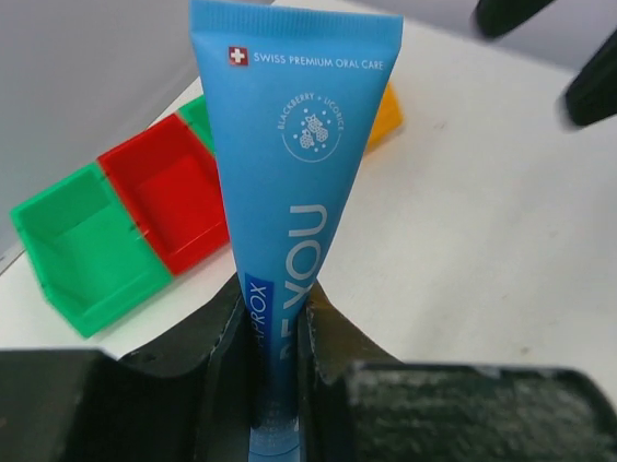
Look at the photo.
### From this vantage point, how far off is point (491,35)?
I'd say 0.161 meters.

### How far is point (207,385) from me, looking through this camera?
0.062 meters from the camera.

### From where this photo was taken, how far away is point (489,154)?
Point (489,154) sits about 0.581 meters away.

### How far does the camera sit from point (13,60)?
The depth is 0.481 meters.

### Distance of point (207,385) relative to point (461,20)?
About 0.786 meters, straight-line.

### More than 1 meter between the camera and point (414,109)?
no

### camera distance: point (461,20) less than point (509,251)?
no

